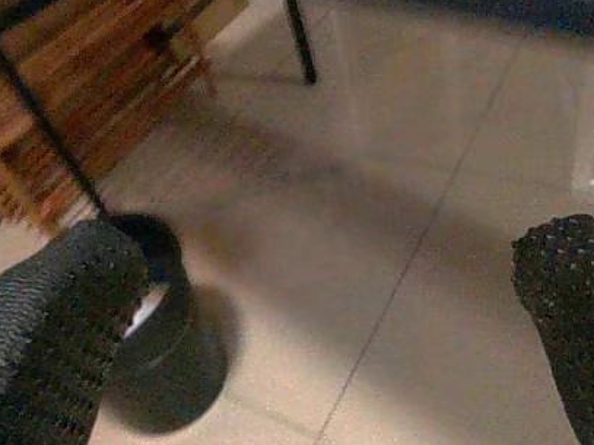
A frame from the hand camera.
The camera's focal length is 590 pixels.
Now find how far point 397,336 is from point 386,364.
A: 9cm
B: 5cm
Answer: B
Can you see whether point 13,203 or point 126,304 is farther from the camera?
A: point 126,304
B: point 13,203
Answer: B
Please give distance of point 126,304 from point 368,410.
A: 170cm
B: 79cm
C: 773cm
D: 362cm
Answer: B
In this picture, how far from the camera is point 368,410?
A: 47cm
B: 15cm
C: 84cm
D: 26cm
Answer: C
Point 18,127 and point 397,336: which is further from the camera?
A: point 397,336
B: point 18,127
Answer: B
